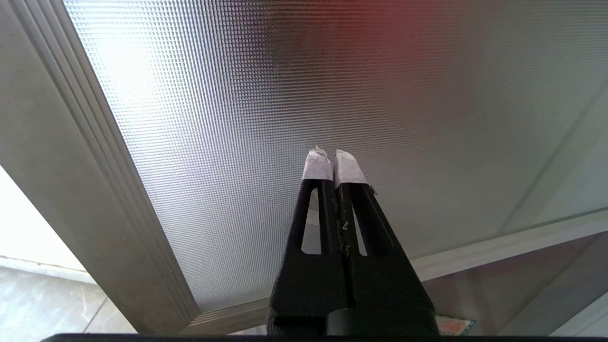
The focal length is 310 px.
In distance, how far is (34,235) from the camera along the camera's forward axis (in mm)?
1066

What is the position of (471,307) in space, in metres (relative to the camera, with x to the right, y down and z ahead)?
(0.298, 0.241, 0.549)

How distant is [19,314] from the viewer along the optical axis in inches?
44.26

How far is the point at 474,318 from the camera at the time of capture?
1.875 feet

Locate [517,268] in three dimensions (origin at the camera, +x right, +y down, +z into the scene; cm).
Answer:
(32.4, 14.6, 46.7)

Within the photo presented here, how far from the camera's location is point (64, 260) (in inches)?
45.03

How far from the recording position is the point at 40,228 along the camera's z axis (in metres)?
1.02

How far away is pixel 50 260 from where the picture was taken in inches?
45.98

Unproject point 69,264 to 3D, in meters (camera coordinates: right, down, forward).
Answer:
(-0.892, 0.344, 1.160)

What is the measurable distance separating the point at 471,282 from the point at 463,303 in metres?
0.07

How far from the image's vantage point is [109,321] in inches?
43.81

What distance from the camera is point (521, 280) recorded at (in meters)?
0.48

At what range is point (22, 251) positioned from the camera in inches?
45.77
